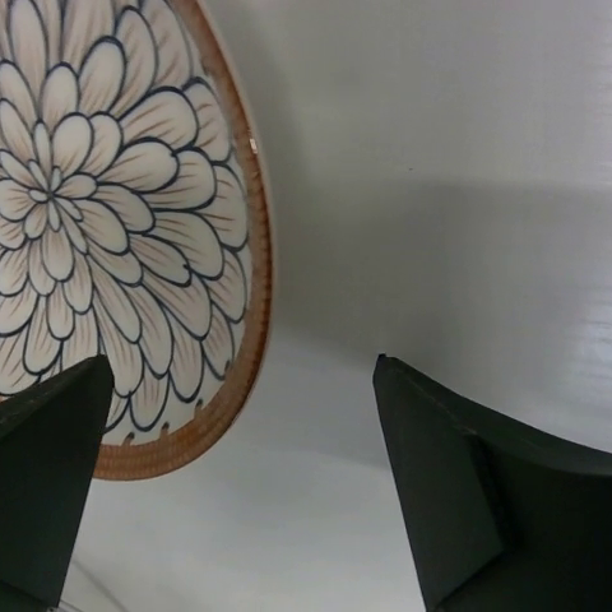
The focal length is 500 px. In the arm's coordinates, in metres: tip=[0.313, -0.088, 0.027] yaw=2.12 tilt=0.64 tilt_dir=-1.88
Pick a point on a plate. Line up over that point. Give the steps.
Plate: at (60, 207)
Spot straight below the gripper: (239, 368)
Offset right in the image ≈ -0.080 m
Offset up in the image ≈ 0.040 m
Image right, in the arm's axes = (cos(yaw), sin(yaw)) = (cos(2.12), sin(2.12)) = (-0.522, 0.853)
Image up, in the arm's axes = (-sin(yaw), cos(yaw)) = (-0.853, -0.522)
Move = offset right · image right + offset up · image up = -0.080 · (-0.522, 0.853) + 0.040 · (-0.853, -0.522) = (0.008, -0.089) m
New position = tip + move = (0.313, -0.088) + (0.008, -0.089) = (0.321, -0.177) m
Length of the move = √(0.008² + (-0.089)²) = 0.089 m
Lined up before the move (within 0.02 m)? 0.089 ≥ 0.02, so no
